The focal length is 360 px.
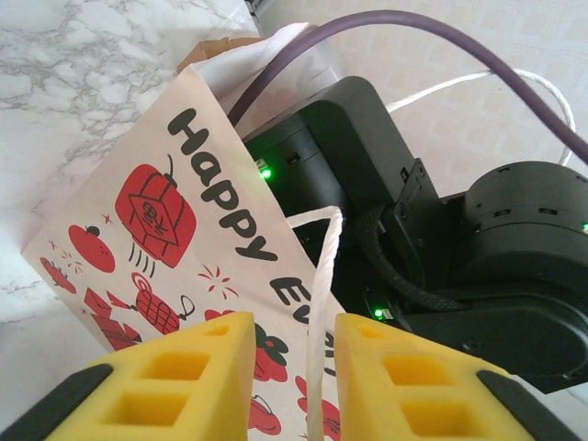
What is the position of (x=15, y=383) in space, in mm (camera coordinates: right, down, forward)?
(-206, 122, 265)

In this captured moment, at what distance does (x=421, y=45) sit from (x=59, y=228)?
1.743ft

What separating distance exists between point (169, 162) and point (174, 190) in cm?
1.3

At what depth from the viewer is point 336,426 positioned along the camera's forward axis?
0.636 ft

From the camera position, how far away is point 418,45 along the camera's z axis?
53.8 cm

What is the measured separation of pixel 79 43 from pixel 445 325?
0.44 meters

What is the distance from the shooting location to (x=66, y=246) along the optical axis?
24.2 centimetres

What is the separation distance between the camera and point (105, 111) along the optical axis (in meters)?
0.38

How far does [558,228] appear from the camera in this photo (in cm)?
12.1

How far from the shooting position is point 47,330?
11.34 inches

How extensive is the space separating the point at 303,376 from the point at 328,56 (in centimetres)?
17.7

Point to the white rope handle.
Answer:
(323, 276)

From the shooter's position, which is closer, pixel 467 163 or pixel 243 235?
pixel 243 235

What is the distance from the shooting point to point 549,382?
0.439ft

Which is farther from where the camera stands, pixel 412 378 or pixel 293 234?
pixel 293 234

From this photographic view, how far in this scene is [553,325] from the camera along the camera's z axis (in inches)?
4.32

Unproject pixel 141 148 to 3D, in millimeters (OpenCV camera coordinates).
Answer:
(-64, -30, 152)

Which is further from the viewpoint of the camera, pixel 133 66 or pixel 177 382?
pixel 133 66
